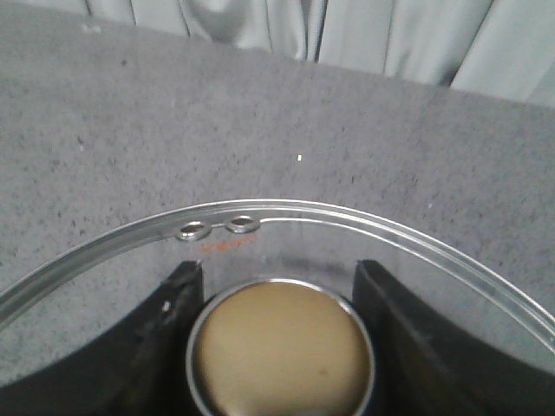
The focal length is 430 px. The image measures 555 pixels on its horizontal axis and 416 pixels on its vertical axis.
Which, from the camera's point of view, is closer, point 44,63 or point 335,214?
point 335,214

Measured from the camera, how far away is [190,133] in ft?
1.258

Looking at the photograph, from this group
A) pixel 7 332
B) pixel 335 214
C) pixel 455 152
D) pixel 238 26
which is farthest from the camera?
pixel 238 26

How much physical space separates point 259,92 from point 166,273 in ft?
0.930

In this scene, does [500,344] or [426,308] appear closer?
[426,308]

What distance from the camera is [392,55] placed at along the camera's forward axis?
0.484m

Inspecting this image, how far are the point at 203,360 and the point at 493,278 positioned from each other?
148 mm

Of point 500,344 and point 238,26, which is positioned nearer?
point 500,344

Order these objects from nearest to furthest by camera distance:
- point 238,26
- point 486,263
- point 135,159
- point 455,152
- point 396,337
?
point 396,337 → point 486,263 → point 135,159 → point 455,152 → point 238,26

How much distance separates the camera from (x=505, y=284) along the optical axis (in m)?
0.181

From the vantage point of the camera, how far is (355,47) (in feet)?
1.557

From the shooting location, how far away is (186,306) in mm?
91

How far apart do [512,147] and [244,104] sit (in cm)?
26.2

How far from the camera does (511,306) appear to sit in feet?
0.574

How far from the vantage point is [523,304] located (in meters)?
0.173

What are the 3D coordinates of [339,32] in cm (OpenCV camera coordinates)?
(6.6, -17.1, 46.5)

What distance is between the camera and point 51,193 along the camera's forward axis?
0.321m

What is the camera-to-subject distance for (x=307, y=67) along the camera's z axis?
19.14 inches

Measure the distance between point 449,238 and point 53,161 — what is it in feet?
1.038

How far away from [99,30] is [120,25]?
0.086 feet

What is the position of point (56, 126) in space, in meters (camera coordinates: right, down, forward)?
(-0.192, -0.055, 0.374)

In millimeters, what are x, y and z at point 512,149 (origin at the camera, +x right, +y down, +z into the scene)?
(225, -39, 413)

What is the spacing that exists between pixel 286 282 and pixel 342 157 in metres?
0.297
